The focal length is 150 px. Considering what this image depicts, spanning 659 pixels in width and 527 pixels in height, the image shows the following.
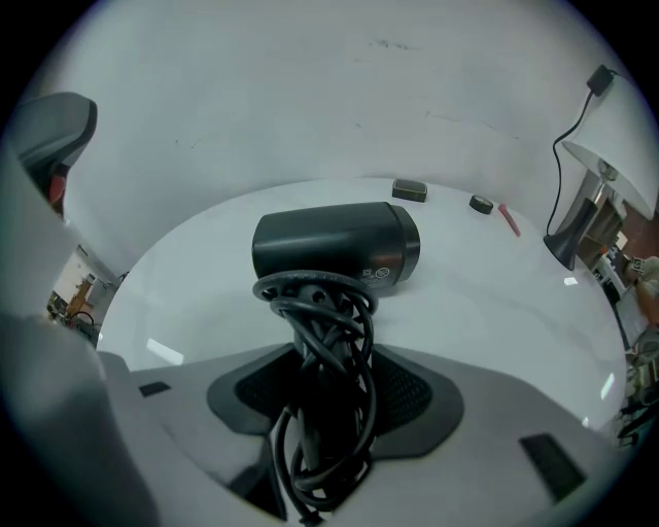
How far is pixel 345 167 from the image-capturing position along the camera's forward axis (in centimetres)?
34.7

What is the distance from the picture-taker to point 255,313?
0.505 feet

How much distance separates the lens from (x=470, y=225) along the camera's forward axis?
21.5 cm

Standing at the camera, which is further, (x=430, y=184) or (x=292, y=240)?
(x=430, y=184)

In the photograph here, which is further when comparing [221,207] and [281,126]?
[221,207]

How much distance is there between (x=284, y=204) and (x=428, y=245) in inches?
10.86

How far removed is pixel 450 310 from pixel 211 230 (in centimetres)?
42.5

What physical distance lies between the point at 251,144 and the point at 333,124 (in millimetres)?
206

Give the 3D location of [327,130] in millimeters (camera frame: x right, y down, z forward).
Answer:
(-7, -301, 284)

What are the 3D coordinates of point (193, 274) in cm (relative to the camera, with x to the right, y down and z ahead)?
(-22.4, 1.5, 20.3)

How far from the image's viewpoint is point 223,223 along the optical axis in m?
0.29

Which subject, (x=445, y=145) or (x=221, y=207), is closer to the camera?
(x=445, y=145)

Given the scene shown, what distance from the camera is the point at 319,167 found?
35.1cm

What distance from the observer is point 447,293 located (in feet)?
0.47

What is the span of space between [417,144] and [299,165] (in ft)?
0.95

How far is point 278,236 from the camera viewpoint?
0.12 m

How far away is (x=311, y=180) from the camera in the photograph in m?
0.38
